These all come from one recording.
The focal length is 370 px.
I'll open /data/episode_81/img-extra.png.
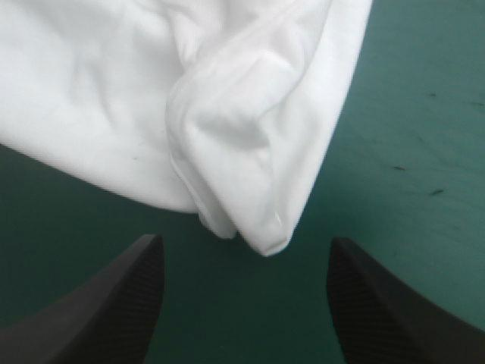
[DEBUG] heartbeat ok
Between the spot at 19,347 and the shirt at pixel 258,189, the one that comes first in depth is the spot at 19,347.
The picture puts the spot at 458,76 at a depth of 16.0 cm.
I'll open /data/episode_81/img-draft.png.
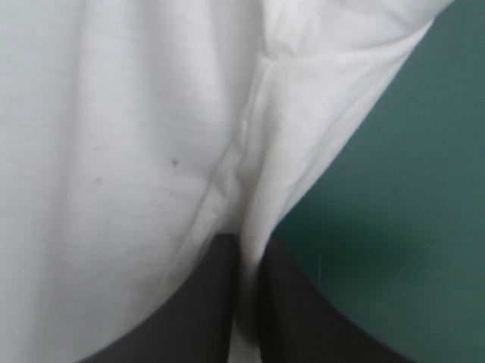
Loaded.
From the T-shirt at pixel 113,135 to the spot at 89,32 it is 3.3 cm.
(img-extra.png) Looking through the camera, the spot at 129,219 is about 18.5 cm away.
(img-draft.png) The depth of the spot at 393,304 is 12.6 cm.
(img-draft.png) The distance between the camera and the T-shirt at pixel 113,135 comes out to 12.1 cm.
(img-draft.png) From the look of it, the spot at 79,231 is 12.5 cm from the camera.
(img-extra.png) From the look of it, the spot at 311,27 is 13.5 cm from the camera.
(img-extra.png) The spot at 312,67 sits 15.2 cm from the camera.
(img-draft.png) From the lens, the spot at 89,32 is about 11.9 cm away.
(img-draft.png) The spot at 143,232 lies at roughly 12.4 cm from the camera.
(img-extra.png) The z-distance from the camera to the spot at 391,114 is 16.4 cm.
